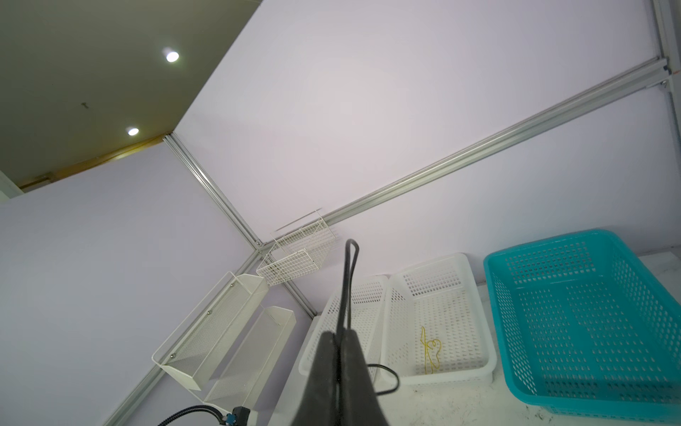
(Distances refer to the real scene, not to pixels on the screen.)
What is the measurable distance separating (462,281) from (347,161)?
502 millimetres

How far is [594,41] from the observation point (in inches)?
16.92

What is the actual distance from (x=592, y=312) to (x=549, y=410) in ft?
0.745

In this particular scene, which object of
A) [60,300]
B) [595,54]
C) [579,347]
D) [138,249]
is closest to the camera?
[595,54]

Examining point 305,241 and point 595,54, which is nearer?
point 595,54

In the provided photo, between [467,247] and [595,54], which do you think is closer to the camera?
[595,54]

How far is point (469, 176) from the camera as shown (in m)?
0.617

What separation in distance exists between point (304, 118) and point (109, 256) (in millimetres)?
661

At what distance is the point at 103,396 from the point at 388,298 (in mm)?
779

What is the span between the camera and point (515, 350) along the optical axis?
49.4 centimetres

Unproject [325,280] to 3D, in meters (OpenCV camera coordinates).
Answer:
(-0.046, 0.299, 1.030)

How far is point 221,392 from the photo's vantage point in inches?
29.45

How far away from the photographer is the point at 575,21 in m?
0.426

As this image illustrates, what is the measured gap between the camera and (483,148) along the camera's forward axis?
22.08 inches

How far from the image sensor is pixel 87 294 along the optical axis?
2.031 feet

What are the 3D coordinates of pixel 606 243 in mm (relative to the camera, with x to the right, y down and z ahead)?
(594, 77, 524)

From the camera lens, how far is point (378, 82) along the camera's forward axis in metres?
0.581
